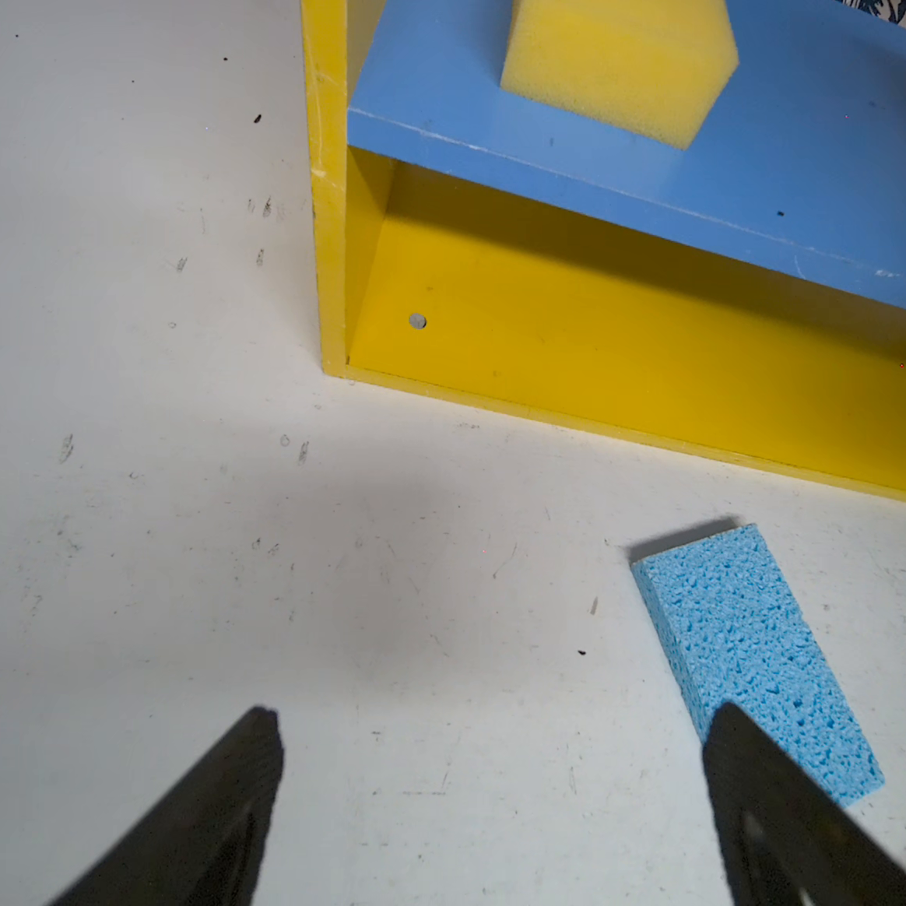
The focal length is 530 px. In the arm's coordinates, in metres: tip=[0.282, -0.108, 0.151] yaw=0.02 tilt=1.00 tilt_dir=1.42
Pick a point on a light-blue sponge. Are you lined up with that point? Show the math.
Light-blue sponge: at (756, 652)
Spot straight below the gripper: (401, 735)
Gap right in the picture ≈ 0.164 m
Gap up in the picture ≈ 0.033 m
Picture right, in the arm's axes = (cos(yaw), sin(yaw)) = (cos(0.02), sin(0.02)) = (1.000, 0.020)
Picture up, in the arm's axes = (-sin(yaw), cos(yaw)) = (-0.020, 1.000)
Move = gap right · picture right + gap up · picture up = 0.164 · (1.000, 0.020) + 0.033 · (-0.020, 1.000) = (0.163, 0.036) m
New position = tip + move = (0.282, -0.108) + (0.163, 0.036) = (0.445, -0.072) m
Distance to move = √(0.163² + 0.036²) = 0.167 m
Lined up (within 0.02 m)? 0.167 ≥ 0.02, so no
